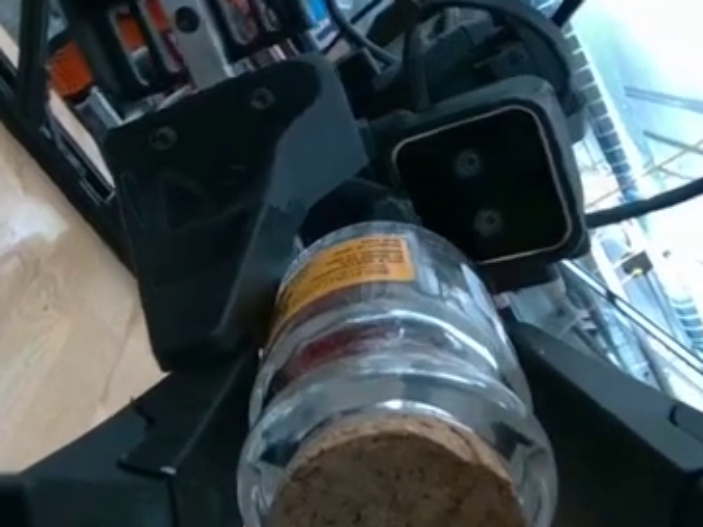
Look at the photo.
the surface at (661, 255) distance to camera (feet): 16
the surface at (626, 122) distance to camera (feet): 15
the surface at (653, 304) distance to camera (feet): 16
